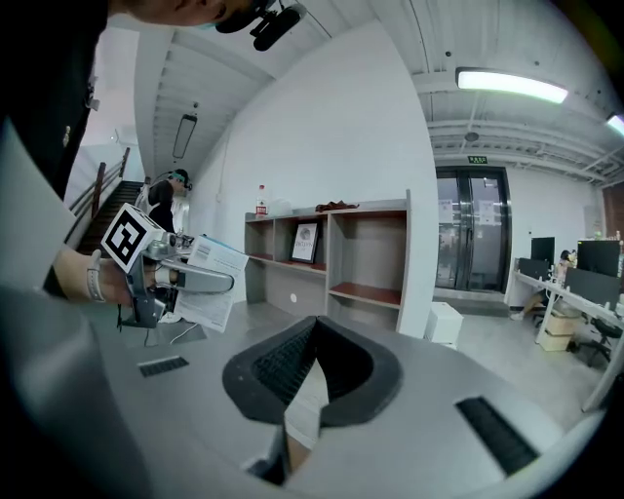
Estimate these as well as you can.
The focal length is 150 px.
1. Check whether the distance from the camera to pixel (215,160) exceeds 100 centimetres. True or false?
true
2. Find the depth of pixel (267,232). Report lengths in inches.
Estimated at 37.4 inches.
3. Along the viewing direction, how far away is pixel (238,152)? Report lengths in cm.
That's 131.3 centimetres.
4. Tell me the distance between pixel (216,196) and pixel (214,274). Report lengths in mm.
Looks like 1980 millimetres.
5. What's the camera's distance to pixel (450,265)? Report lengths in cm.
222.8 centimetres, roughly.
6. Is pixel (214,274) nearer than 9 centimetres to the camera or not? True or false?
false
